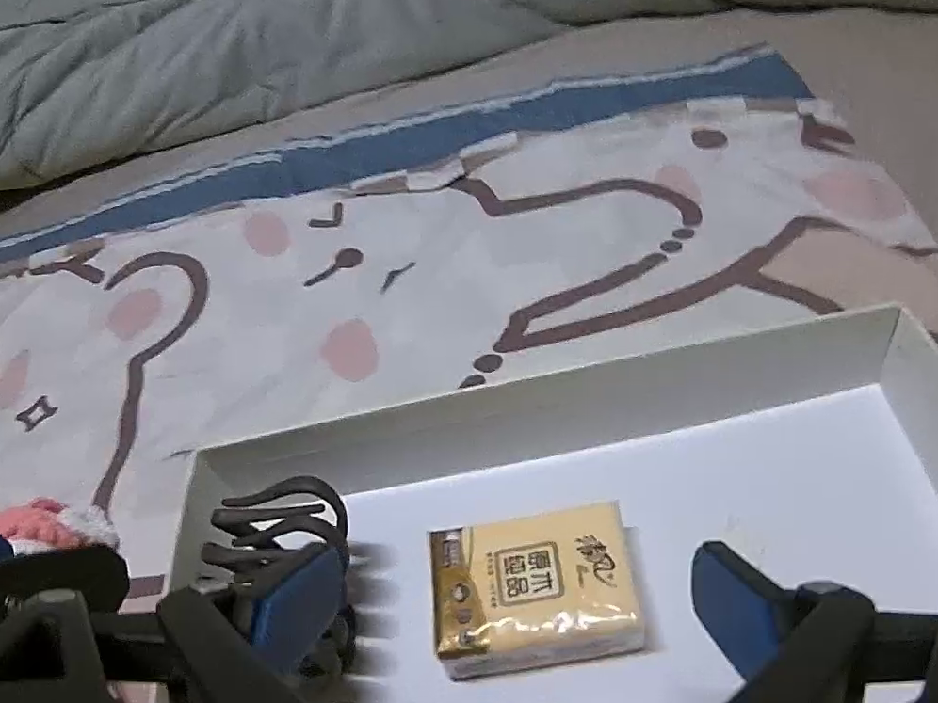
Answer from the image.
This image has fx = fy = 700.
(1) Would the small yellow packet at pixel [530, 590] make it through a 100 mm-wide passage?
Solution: yes
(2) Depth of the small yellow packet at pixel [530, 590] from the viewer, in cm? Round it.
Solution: 24 cm
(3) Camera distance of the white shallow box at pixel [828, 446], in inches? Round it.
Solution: 11 in
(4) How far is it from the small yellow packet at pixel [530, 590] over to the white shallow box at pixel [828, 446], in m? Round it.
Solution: 0.15 m
